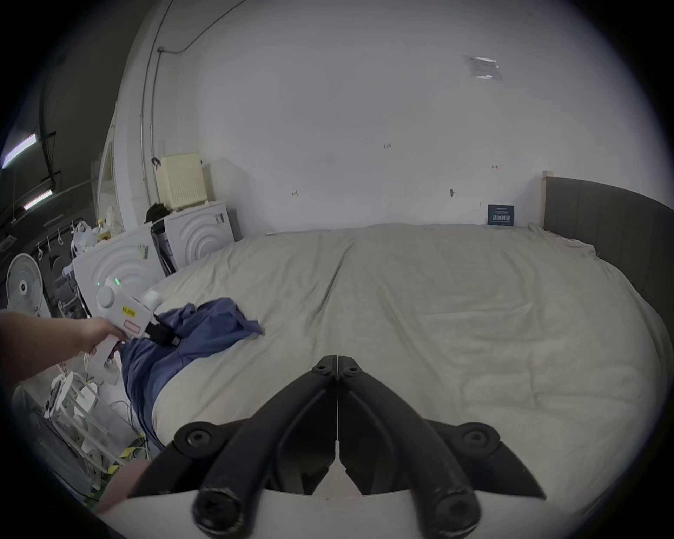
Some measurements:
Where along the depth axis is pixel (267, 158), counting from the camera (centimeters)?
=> 123.1 centimeters
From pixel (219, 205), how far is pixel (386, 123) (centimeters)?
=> 129.2 centimeters
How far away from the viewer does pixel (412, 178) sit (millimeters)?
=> 983 millimeters
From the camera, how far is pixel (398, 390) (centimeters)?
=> 23.1 centimeters
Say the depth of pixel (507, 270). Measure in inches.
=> 16.7 inches
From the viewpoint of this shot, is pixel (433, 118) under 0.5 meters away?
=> No
